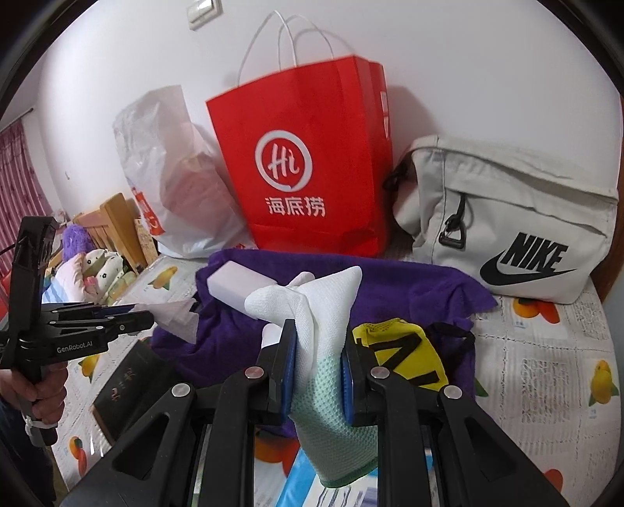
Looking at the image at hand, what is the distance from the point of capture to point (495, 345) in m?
0.201

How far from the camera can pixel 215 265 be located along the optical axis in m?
0.343

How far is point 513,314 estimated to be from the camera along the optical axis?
22.3cm

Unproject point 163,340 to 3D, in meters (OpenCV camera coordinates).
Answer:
(-0.191, 0.094, 0.244)

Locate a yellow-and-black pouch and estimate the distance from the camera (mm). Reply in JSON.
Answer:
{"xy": [402, 351], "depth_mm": 202}

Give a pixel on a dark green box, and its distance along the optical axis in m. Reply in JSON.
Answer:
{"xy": [129, 386], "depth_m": 0.165}

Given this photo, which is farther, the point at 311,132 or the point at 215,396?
the point at 311,132

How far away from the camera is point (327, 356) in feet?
0.300

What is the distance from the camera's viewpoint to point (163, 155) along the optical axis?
285 mm

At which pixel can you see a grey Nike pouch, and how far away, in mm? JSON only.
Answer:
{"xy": [519, 229], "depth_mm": 190}

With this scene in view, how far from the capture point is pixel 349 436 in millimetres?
75

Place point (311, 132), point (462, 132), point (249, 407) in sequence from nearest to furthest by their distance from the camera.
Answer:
point (249, 407), point (311, 132), point (462, 132)

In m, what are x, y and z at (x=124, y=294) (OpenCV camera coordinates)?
(-0.419, 0.064, 0.399)

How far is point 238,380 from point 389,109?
37.8 cm

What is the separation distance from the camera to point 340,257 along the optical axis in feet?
1.007

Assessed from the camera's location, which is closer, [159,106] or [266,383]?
[266,383]

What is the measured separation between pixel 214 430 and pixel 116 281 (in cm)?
128.8

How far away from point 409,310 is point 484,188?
0.163 m

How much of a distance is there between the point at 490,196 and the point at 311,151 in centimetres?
20.9

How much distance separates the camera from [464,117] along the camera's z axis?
0.834 feet
